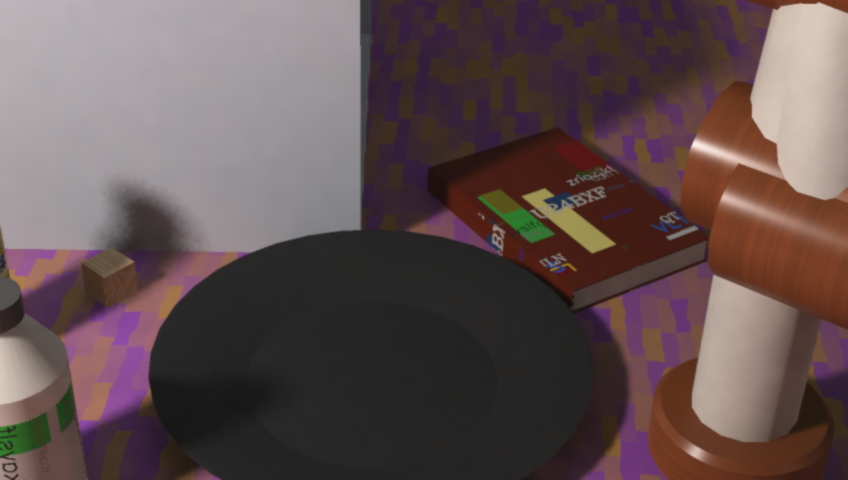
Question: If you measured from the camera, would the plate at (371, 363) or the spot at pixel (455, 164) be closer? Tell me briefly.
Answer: Looks like the plate at (371, 363).

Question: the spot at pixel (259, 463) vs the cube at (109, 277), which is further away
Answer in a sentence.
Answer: The cube at (109, 277) is further.

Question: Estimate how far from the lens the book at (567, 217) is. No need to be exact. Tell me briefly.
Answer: 37 inches or so.

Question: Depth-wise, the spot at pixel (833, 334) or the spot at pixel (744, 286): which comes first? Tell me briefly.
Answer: Closer: the spot at pixel (744, 286)

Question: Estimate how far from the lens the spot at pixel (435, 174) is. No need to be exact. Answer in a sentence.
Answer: Its depth is about 39 inches.

